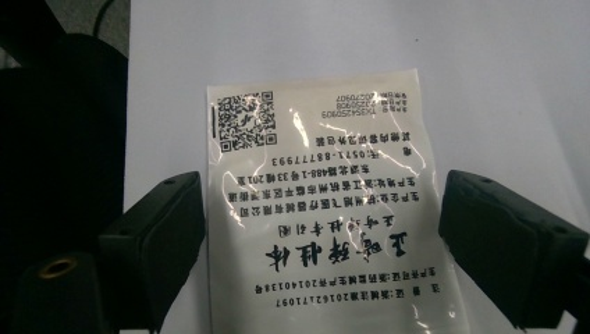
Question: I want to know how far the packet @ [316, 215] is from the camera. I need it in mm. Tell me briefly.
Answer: Seen from the camera, the packet @ [316, 215] lies at a depth of 99 mm.

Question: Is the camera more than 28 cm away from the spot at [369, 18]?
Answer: Nope

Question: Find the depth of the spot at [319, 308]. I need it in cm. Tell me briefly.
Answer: The spot at [319, 308] lies at roughly 9.4 cm from the camera.

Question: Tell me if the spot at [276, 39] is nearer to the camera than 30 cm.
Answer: Yep

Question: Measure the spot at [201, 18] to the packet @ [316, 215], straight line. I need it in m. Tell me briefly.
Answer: As the crow flies, the spot at [201, 18] to the packet @ [316, 215] is 0.091 m.

